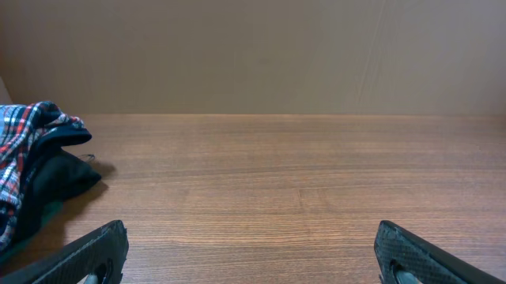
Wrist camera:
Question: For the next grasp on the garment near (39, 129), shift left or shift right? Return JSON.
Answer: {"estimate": "left"}

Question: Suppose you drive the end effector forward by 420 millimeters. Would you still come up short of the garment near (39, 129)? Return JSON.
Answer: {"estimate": false}

